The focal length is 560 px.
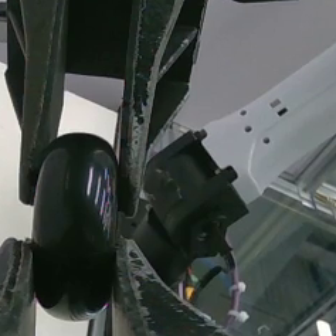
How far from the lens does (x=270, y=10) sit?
29.07 inches

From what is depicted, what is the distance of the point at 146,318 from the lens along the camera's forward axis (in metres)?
0.090

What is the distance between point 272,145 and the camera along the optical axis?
1.525 feet

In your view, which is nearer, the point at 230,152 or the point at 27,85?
the point at 27,85

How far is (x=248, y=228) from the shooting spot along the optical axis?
81.1cm

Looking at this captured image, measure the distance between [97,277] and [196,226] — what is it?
1.129 feet

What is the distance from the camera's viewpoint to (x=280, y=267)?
2.467ft

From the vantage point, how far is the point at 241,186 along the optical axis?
0.467 m

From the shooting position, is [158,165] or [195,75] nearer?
[158,165]

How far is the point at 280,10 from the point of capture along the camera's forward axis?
739mm

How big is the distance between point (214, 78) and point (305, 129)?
0.341 meters

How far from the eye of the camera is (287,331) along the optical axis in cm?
65.6

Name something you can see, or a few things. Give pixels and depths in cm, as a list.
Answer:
- black case (75, 221): 12.3 cm

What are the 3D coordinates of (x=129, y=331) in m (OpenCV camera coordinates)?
(-0.006, 0.027, 0.092)

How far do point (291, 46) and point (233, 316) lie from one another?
1.240 ft

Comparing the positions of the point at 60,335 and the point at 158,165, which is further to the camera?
the point at 158,165

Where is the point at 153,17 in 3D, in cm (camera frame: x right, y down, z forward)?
(-0.4, -4.0, 15.2)
